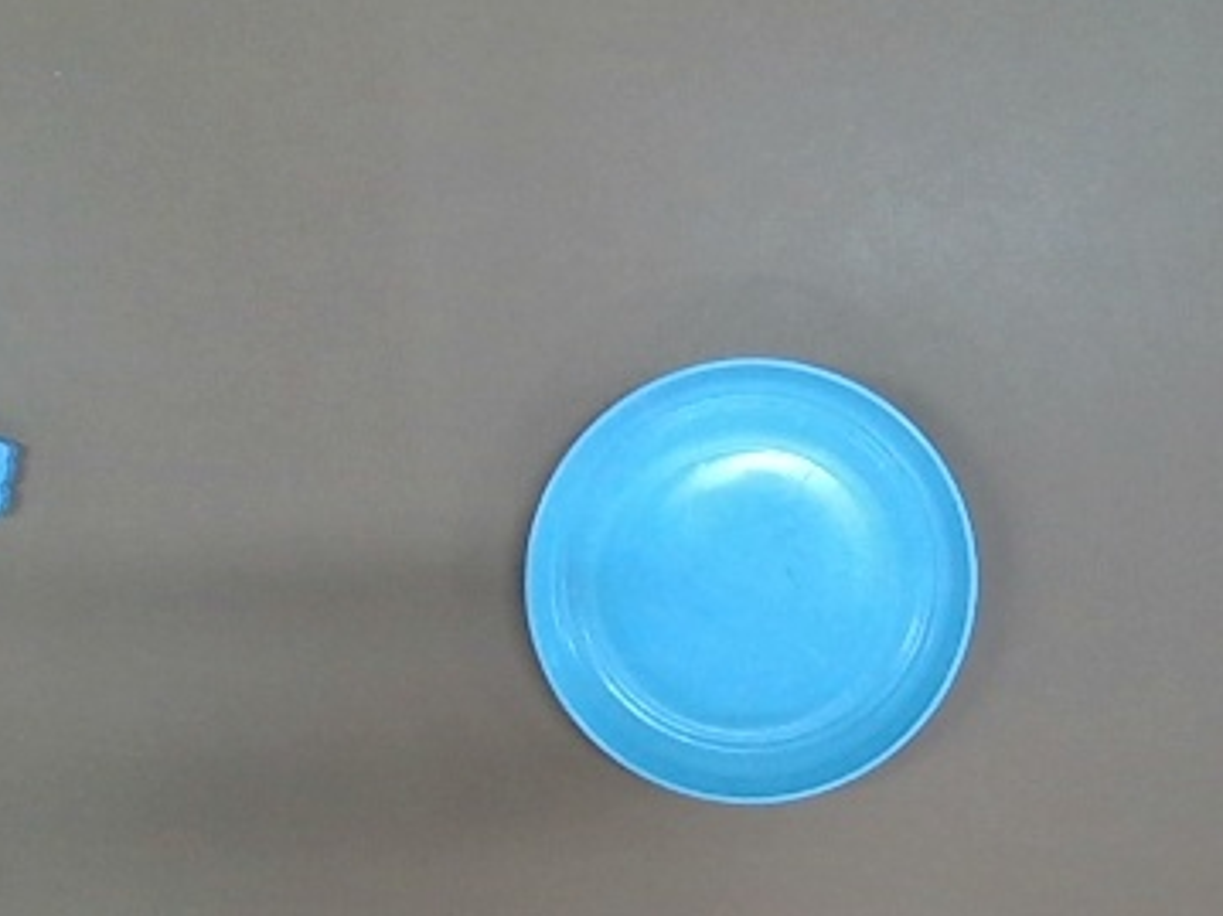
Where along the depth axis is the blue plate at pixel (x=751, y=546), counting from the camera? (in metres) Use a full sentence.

The z-distance from the camera to the blue plate at pixel (x=751, y=546) is 0.597m.

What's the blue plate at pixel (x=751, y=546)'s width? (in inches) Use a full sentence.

To fit around the blue plate at pixel (x=751, y=546), the fingers should spread 7.8in.

